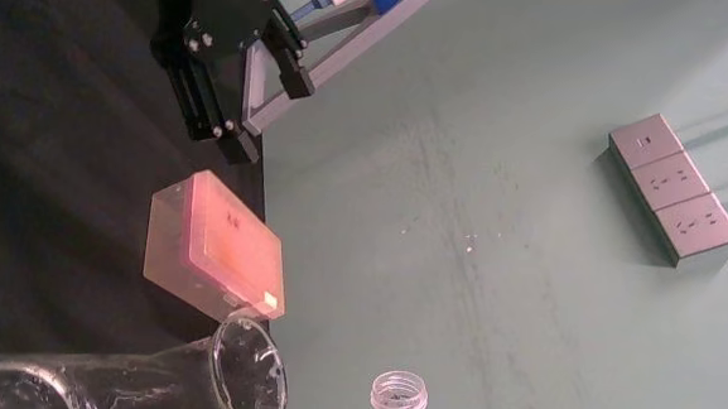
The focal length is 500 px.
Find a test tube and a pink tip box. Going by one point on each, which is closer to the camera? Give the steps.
Test tube: pixel (399, 398), depth: about 14.8 cm
Pink tip box: pixel (211, 253), depth: about 35.9 cm
Compare the depths: 14.8 < 35.9
Closer: test tube
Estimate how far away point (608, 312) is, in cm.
73.5
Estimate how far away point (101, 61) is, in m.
0.386
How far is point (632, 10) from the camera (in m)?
0.959
